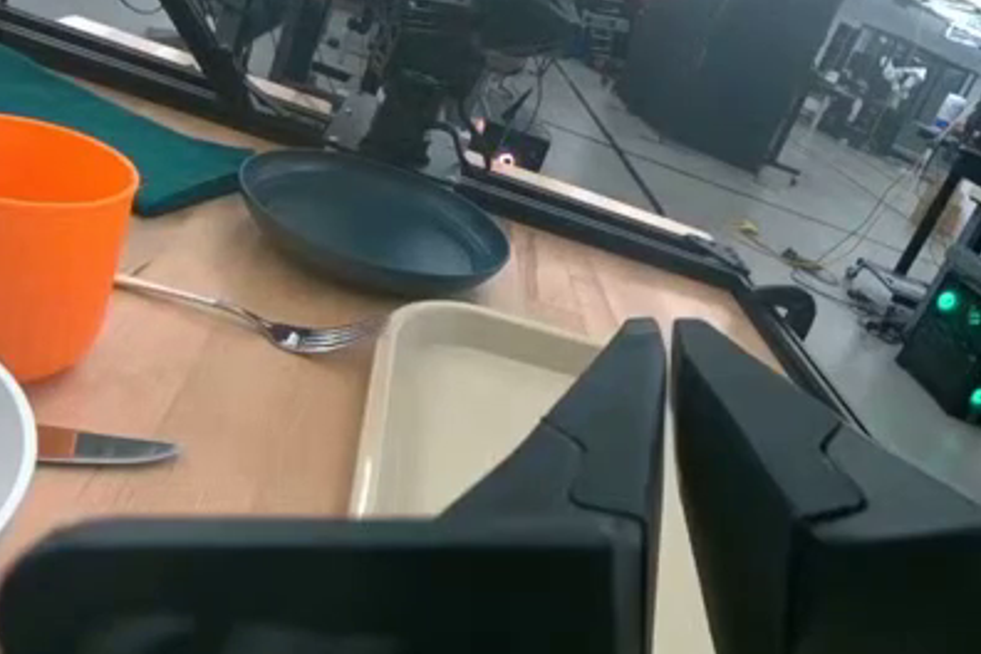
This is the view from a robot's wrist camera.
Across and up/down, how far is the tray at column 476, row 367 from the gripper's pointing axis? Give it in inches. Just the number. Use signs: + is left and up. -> [3.1, -7.5]
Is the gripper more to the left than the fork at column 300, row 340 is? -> no
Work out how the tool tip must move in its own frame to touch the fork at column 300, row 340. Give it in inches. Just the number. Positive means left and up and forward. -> [6.7, -6.0, 11.7]
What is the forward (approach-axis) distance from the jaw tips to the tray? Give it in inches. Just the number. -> 13.2
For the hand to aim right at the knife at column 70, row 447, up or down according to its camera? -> down
